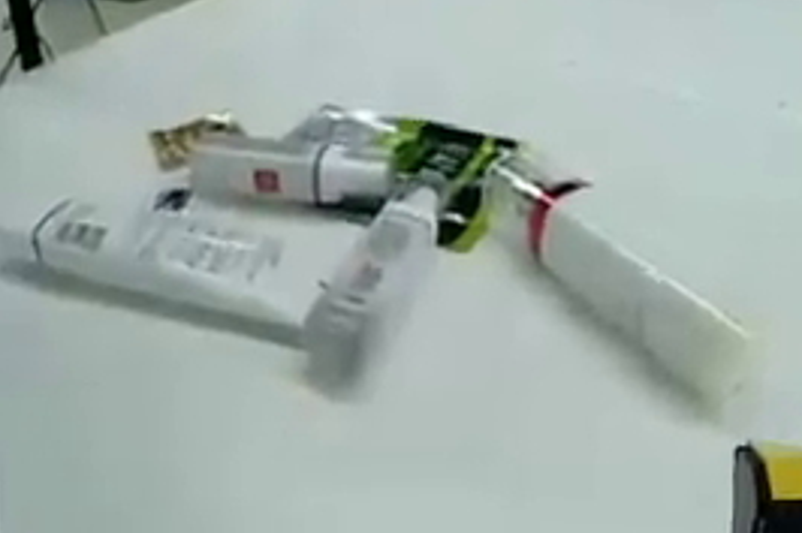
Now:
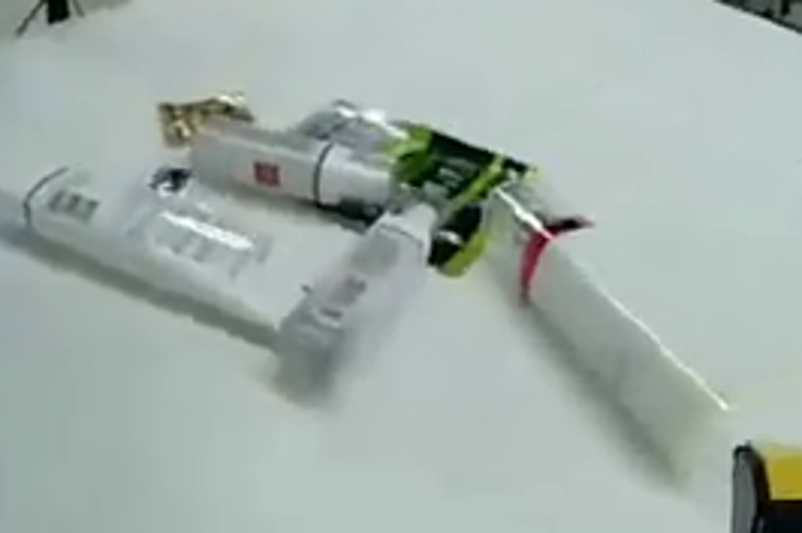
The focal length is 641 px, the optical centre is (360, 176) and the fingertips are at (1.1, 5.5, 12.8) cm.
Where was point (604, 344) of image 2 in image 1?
[622, 298]
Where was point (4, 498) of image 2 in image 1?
[4, 501]
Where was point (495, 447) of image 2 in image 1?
[528, 406]
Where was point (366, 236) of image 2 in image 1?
[373, 226]
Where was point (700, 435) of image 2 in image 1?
[723, 363]
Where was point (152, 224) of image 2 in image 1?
[163, 241]
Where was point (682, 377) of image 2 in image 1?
[700, 313]
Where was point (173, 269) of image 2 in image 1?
[188, 282]
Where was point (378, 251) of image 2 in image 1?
[388, 237]
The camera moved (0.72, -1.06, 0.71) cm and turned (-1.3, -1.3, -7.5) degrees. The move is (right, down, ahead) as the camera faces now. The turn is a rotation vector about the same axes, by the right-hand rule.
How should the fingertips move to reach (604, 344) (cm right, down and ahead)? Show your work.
Same point in image 1: (622, 298)
Lens distortion: too large to triangulate
Depth ≈ 25.6 cm
Right of the camera ≈ 10.6 cm
Down from the camera ≈ 7.3 cm
From the fingertips = (right, down, depth) - fingertips = (10.6, 7.3, 25.6) - (1.1, 5.5, 12.8) = (9.5, 1.8, 12.8) cm
Between the fingers? no
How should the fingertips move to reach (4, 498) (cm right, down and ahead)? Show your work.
Same point in image 1: (4, 501)
Lens distortion: too large to triangulate
Depth ≈ 18.8 cm
Right of the camera ≈ -13.1 cm
Down from the camera ≈ 11.9 cm
From the fingertips = (right, down, depth) - fingertips = (-13.1, 11.9, 18.8) - (1.1, 5.5, 12.8) = (-14.2, 6.4, 6.0) cm
Between the fingers? no
